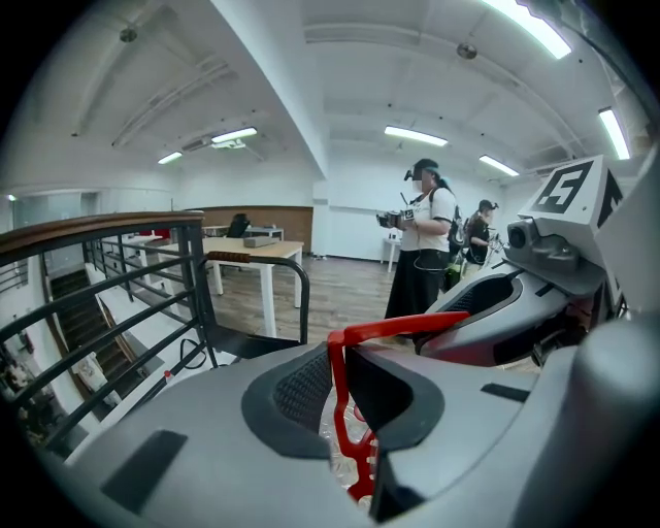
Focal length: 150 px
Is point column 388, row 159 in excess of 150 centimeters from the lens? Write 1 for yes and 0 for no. 1
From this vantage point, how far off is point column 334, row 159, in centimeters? ~374.7 centimeters
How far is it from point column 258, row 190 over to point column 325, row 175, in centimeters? ~214.5 centimeters
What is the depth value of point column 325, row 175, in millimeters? ~3552 millimeters
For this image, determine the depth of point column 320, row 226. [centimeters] ~419.9 centimeters
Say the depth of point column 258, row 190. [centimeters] ~415.3 centimeters
